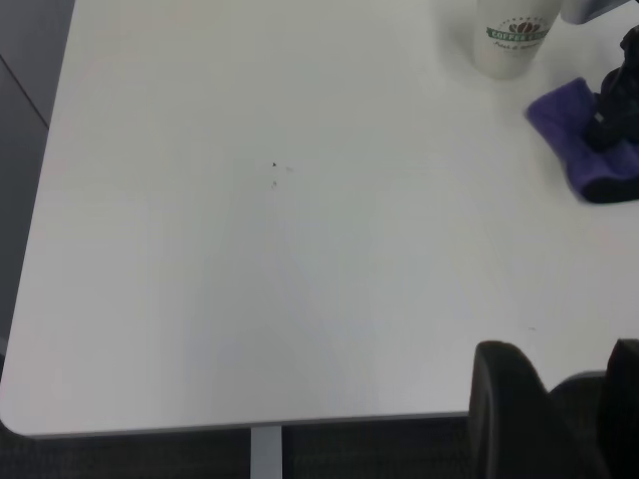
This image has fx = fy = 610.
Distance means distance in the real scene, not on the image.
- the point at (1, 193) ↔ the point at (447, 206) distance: 604 millimetres
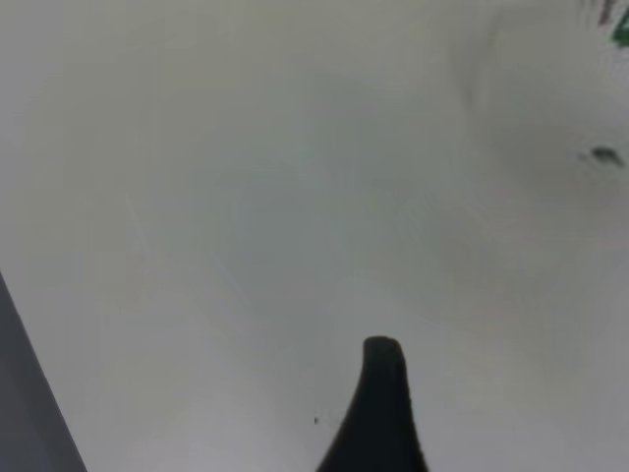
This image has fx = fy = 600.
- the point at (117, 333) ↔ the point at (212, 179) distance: 147 millimetres
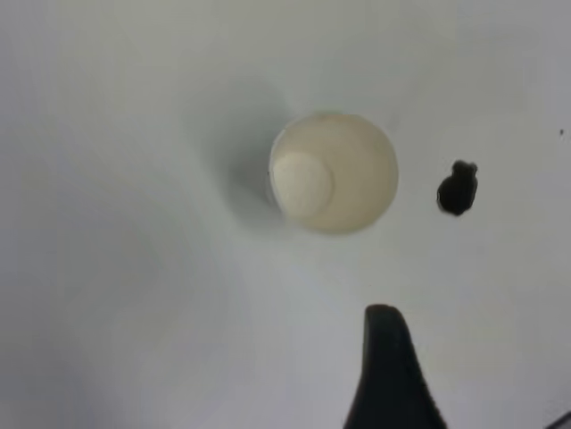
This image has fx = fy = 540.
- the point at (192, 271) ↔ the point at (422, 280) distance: 206 millimetres
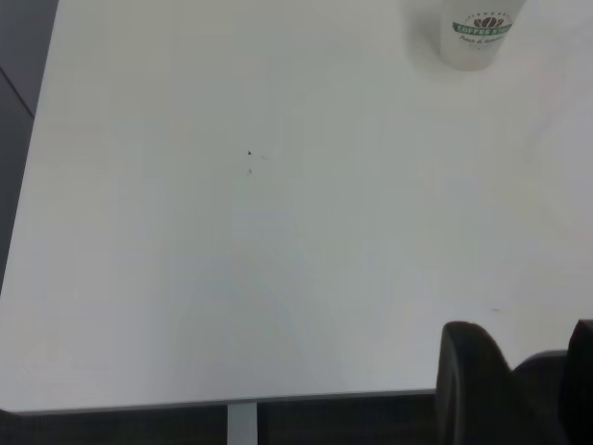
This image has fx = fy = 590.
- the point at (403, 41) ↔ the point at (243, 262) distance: 299 millimetres
